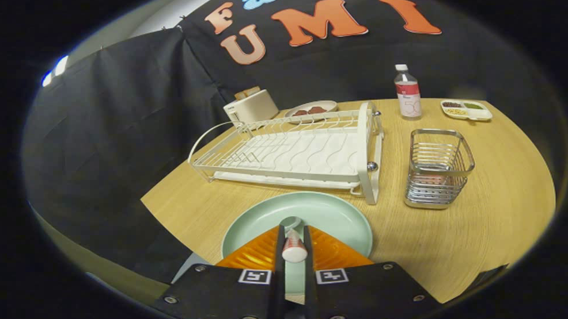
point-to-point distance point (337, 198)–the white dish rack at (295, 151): 22.6 cm
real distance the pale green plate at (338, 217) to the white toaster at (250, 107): 56.2 cm
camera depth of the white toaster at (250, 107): 66.8 cm
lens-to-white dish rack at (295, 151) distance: 46.2 cm
